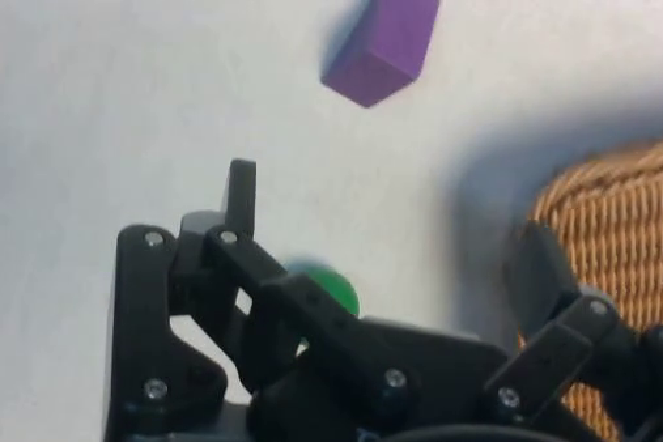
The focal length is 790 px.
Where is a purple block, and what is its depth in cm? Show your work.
Location: (385, 45)
Edge pixels: (356, 26), (422, 67)
Span in pixels = √((422 - 356)² + (67 - 26)²) = 78 px
Actual span ≈ 3.4 cm
Depth = focal length × actual span / span in pixels = 790 × 3.4 / 78 = 34.4 cm
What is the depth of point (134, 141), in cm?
37.6
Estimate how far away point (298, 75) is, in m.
0.37
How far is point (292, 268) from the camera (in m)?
0.43
